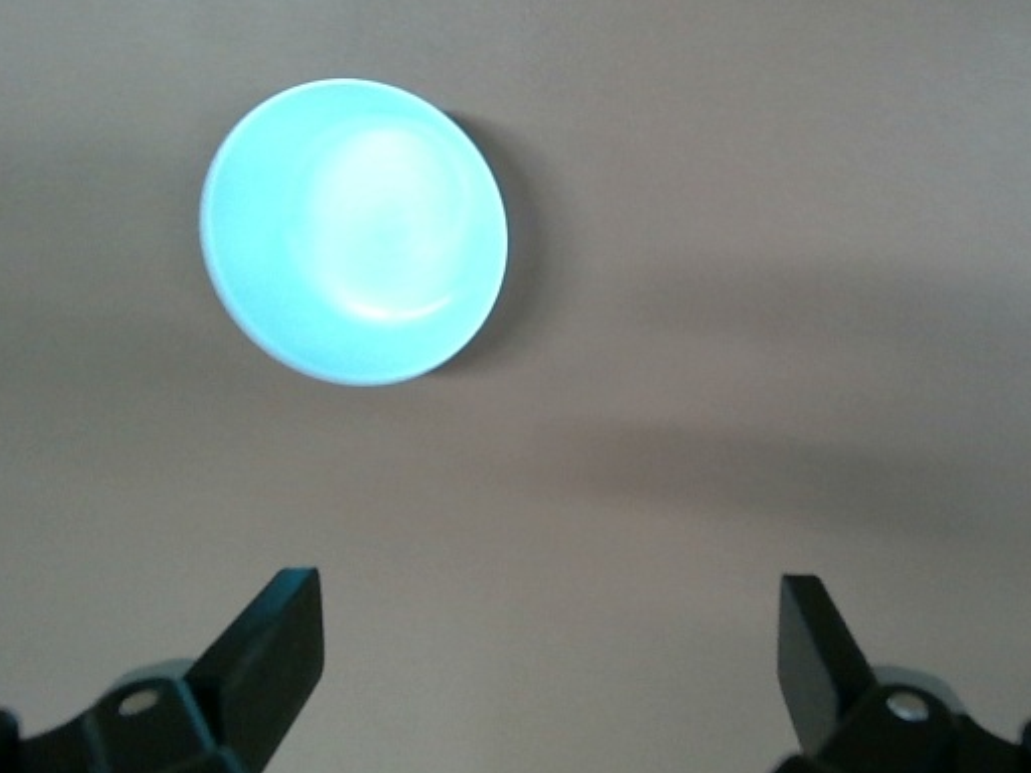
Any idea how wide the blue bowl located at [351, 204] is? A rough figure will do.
~120 millimetres
